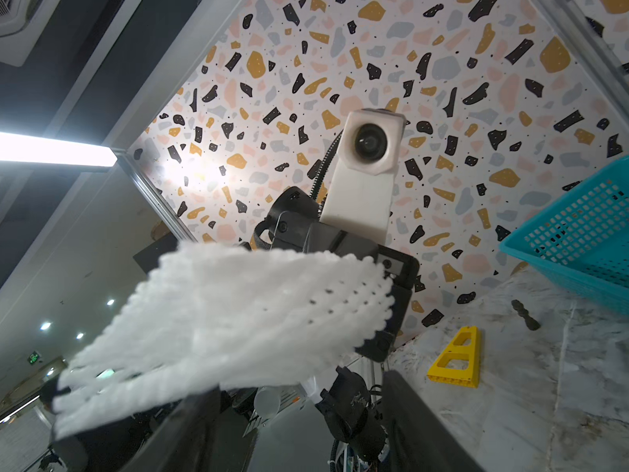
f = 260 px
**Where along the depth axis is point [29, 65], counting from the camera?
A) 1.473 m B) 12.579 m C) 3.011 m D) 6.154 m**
A

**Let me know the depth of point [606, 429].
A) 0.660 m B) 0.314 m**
B

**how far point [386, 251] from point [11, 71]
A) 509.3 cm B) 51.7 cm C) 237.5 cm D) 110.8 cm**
C

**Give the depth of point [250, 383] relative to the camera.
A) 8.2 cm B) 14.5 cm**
A

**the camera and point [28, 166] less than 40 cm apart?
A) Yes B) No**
B

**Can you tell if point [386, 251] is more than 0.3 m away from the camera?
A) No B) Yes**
A

